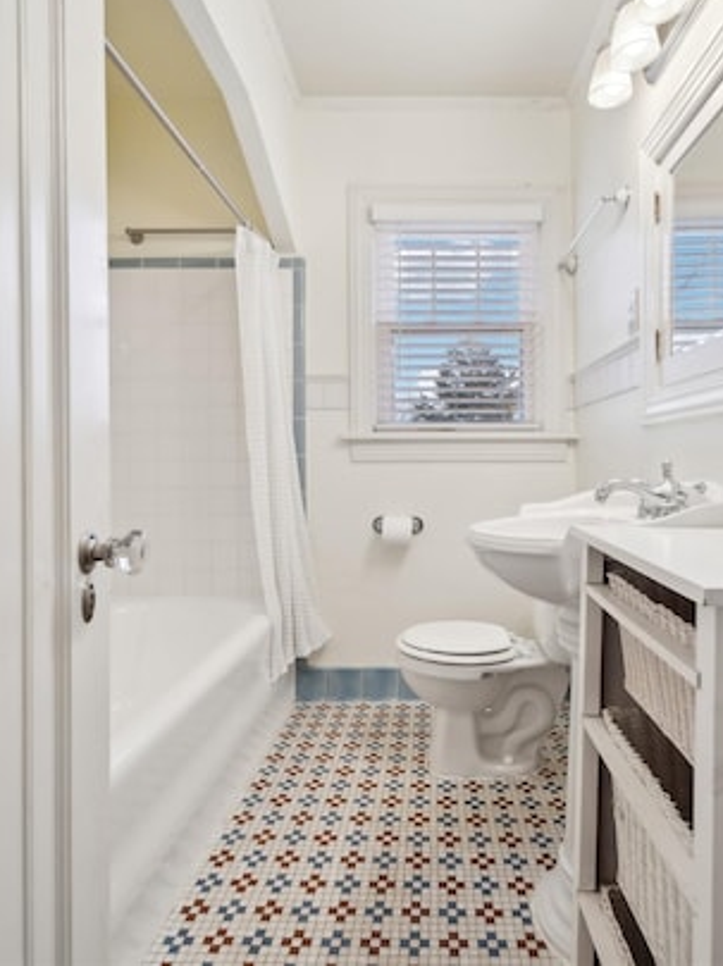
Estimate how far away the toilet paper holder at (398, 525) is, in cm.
258.2
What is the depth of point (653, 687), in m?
0.822
